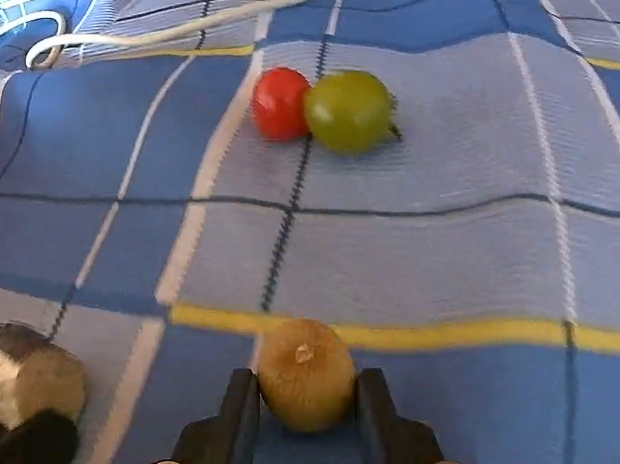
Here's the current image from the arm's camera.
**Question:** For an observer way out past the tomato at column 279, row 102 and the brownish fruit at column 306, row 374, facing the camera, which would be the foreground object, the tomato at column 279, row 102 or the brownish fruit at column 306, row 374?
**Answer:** the tomato

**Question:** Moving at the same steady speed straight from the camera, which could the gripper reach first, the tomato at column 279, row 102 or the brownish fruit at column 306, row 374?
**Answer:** the brownish fruit

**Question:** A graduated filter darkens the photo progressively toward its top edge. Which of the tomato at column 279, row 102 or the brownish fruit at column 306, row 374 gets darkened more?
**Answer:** the tomato

